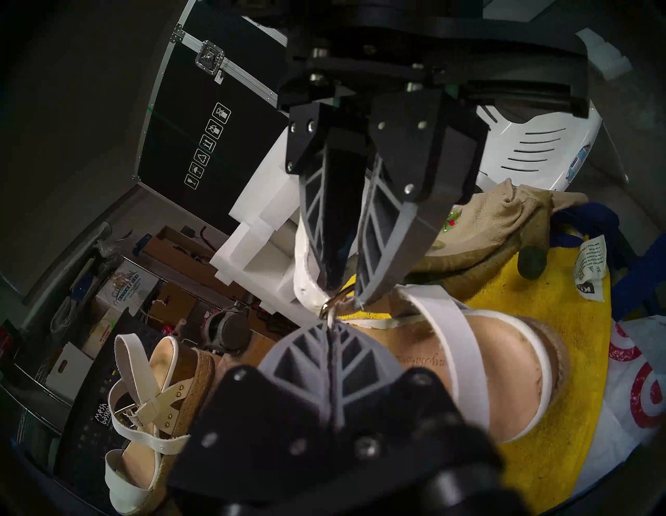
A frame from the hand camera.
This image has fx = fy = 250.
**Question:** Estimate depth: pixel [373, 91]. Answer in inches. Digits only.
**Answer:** 3.4

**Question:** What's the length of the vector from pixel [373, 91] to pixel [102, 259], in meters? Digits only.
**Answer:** 2.437

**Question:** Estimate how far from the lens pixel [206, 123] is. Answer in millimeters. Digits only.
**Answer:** 1021

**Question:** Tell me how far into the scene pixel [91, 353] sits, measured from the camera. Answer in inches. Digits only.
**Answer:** 53.8

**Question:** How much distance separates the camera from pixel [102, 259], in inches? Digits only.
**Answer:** 67.7

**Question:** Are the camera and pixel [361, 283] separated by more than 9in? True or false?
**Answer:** false

